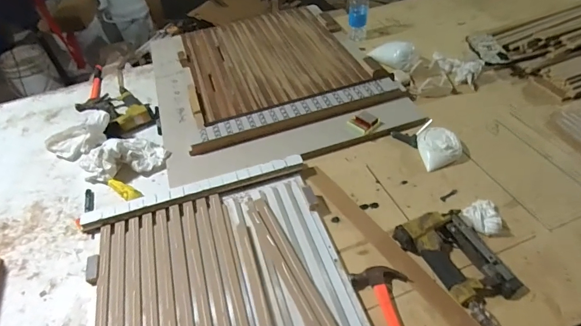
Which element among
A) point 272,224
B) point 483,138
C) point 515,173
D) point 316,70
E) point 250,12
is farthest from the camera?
point 250,12

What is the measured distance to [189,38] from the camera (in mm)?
1286

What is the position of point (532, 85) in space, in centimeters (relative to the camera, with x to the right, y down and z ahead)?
(70.5, -22.7, 104.2)

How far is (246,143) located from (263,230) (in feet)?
0.875

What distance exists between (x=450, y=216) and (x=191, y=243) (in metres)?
0.531

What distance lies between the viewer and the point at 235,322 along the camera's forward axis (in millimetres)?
605

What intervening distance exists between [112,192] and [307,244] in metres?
0.501

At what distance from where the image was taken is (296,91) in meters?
1.030

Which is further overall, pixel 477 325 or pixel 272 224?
pixel 272 224

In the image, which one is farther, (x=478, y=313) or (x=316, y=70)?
(x=316, y=70)

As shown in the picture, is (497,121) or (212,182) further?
(497,121)

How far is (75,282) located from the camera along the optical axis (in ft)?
2.283

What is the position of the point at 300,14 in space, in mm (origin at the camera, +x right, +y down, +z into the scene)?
(38, -576, 1353)

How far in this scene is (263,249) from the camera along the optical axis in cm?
69.3

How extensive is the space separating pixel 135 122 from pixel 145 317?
570 millimetres

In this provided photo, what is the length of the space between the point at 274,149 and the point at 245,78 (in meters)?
0.320

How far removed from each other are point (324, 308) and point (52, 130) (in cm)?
96.2

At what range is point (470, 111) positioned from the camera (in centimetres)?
97.6

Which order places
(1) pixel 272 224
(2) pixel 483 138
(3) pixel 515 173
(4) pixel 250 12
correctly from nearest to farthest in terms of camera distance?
(1) pixel 272 224
(3) pixel 515 173
(2) pixel 483 138
(4) pixel 250 12

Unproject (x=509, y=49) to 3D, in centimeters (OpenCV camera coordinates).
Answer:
(70.7, -36.6, 114.9)

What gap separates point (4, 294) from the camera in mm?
690

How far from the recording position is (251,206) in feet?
2.537

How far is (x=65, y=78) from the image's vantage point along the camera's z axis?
7.578ft
